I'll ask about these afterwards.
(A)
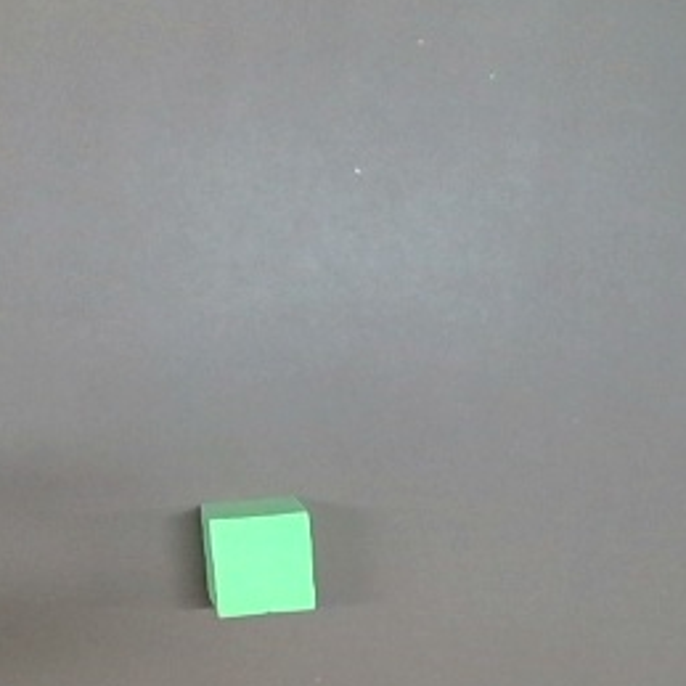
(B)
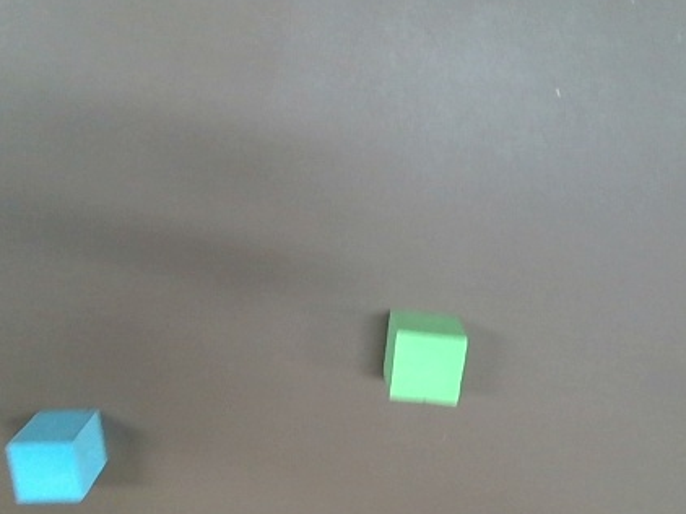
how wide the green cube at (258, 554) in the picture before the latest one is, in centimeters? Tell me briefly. 6.4 centimeters wide.
